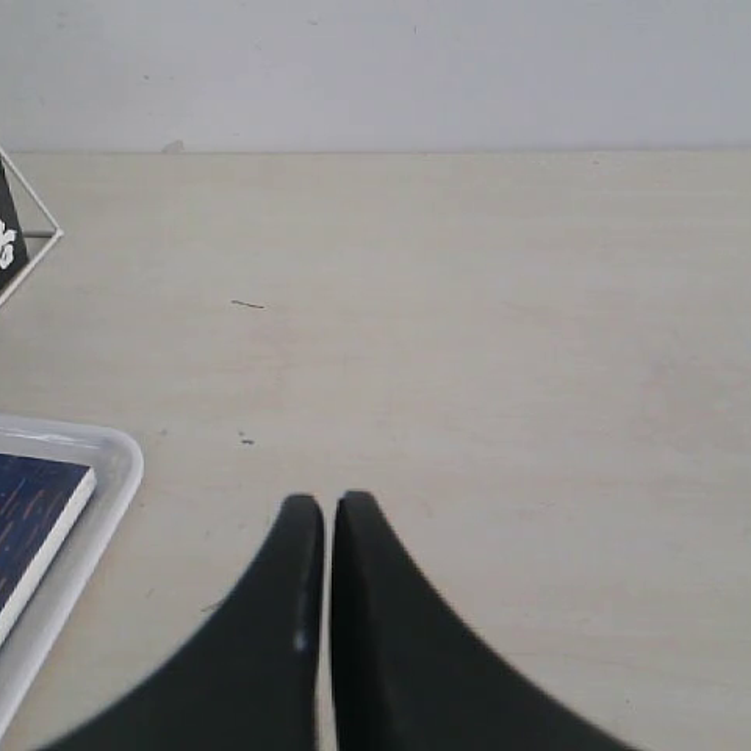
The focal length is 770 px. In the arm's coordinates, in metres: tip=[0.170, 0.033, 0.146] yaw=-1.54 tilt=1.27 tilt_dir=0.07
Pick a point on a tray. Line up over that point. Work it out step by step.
Tray: pixel (100, 470)
Going straight down, the gripper lands: below the picture
Error right in the picture ≈ -0.115 m
Error up in the picture ≈ 0.164 m
Picture right, in the arm's axes = (cos(yaw), sin(yaw)) = (cos(-1.54), sin(-1.54)) = (0.031, -1.000)
Picture up, in the arm's axes = (-sin(yaw), cos(yaw)) = (1.000, 0.031)
Move = error right · picture right + error up · picture up = -0.115 · (0.031, -1.000) + 0.164 · (1.000, 0.031) = (0.160, 0.120) m
Target = tip + move = (0.170, 0.033) + (0.160, 0.120) = (0.330, 0.153) m
Distance to move = √(0.160² + 0.120²) = 0.200 m
Already lined up (within 0.02 m)? 0.200 ≥ 0.02, so no
